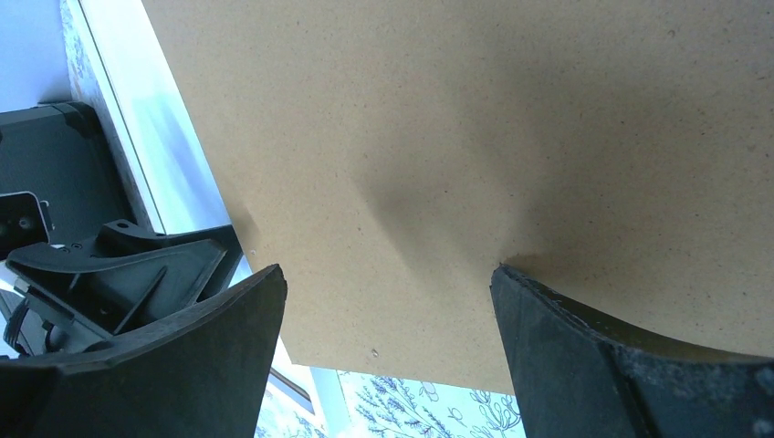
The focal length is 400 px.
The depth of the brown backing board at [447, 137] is 6 inches.
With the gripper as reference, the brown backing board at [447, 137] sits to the right.
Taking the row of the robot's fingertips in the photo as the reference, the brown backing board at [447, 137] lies above it.
